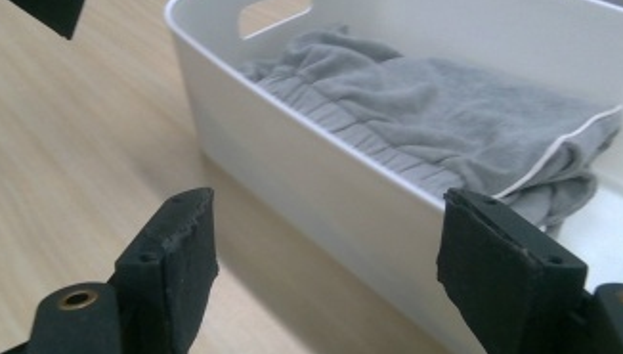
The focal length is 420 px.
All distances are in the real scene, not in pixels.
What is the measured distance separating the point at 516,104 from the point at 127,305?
0.269m

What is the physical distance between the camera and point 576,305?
7.0cm

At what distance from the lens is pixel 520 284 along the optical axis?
7.2 cm

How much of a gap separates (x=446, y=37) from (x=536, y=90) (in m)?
0.074

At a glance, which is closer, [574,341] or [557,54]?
[574,341]

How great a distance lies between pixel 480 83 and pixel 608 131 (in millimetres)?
82

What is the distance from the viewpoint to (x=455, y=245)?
93mm

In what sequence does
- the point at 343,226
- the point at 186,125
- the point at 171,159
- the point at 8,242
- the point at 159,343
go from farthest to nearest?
the point at 186,125 > the point at 171,159 > the point at 8,242 > the point at 343,226 > the point at 159,343

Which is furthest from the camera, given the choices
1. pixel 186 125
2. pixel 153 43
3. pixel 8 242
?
pixel 153 43

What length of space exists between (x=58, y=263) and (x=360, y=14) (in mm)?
277

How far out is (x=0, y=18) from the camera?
376mm

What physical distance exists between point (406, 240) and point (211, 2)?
17.4 centimetres

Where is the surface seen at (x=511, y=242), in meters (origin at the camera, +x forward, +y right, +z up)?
(0.076, 0.036, -0.012)

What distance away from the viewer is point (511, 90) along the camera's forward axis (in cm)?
27.8

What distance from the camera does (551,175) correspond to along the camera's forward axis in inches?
8.50

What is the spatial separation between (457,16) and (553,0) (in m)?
0.059

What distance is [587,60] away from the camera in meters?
0.262

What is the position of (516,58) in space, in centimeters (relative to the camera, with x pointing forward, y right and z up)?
(28.6, 13.7, 7.9)

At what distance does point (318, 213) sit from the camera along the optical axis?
20.5 cm

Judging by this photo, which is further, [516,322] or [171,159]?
[171,159]

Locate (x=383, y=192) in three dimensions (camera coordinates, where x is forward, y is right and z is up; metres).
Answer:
(0.158, 0.027, -0.006)

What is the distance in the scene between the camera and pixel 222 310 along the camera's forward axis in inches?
7.94

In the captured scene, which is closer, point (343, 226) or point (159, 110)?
point (343, 226)
